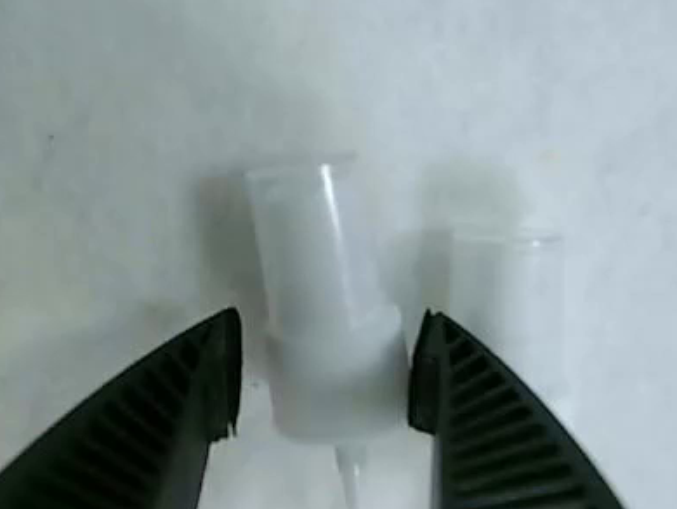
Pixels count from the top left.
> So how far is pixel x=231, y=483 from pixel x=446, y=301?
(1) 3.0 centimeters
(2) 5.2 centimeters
(2)
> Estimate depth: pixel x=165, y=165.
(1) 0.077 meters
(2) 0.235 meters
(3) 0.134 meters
(3)
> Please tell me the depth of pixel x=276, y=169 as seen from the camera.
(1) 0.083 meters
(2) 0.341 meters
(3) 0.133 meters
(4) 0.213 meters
(3)
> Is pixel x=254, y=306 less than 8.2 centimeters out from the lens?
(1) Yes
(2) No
(2)
